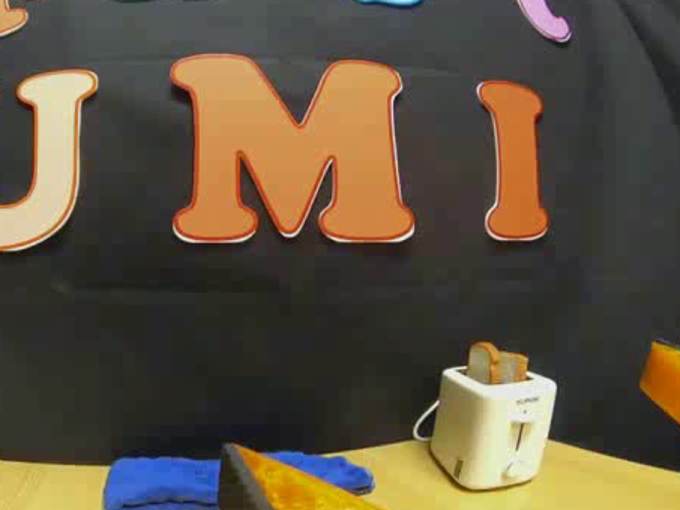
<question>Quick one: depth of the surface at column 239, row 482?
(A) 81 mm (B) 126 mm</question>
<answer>B</answer>
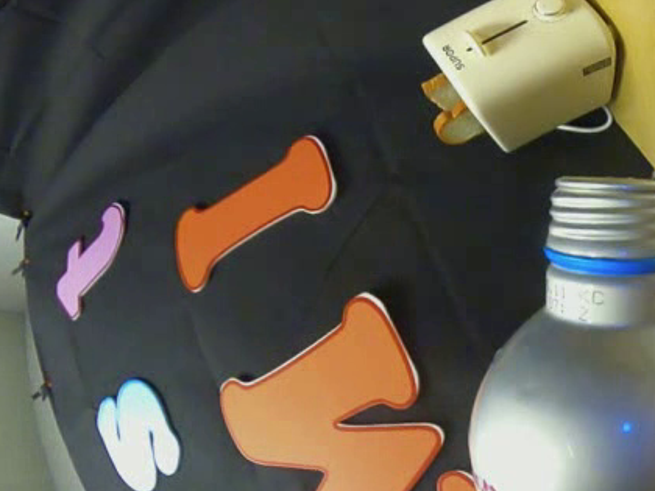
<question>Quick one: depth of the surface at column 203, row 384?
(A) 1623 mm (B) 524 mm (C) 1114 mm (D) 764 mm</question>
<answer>D</answer>
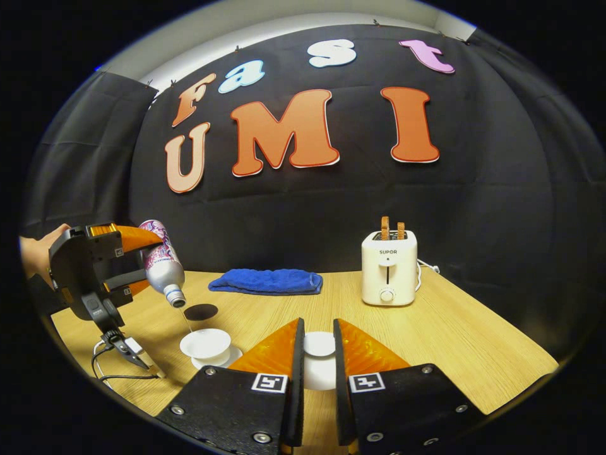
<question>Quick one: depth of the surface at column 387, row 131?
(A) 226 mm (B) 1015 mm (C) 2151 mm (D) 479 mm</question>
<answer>D</answer>
